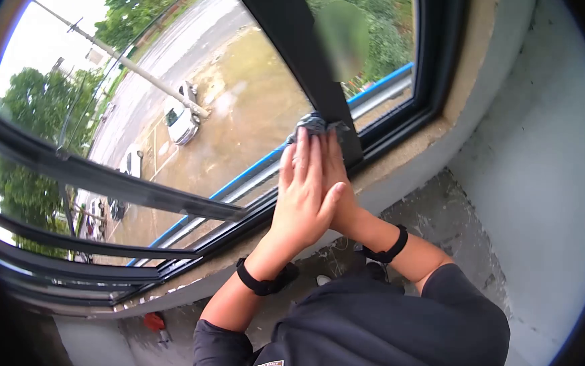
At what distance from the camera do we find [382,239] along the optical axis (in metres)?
0.339

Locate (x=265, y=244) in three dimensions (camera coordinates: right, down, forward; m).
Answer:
(-0.041, 0.094, 0.304)

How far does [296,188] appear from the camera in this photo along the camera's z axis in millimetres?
302

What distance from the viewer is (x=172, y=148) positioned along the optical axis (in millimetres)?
8507

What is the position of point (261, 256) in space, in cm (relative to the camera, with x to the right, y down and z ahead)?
(-4.7, 11.1, 30.0)

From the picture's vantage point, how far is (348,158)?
48.6 cm

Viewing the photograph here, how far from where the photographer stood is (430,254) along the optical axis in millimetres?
327

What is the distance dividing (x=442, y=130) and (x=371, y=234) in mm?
386

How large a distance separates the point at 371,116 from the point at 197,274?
2.690ft

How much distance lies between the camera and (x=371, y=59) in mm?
4415

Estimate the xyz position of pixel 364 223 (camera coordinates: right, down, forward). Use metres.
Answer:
(0.125, 0.071, 0.340)

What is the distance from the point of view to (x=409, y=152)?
482 millimetres

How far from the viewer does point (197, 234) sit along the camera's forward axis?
0.739 meters

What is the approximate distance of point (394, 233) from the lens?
345 millimetres

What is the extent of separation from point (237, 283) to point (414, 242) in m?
0.329
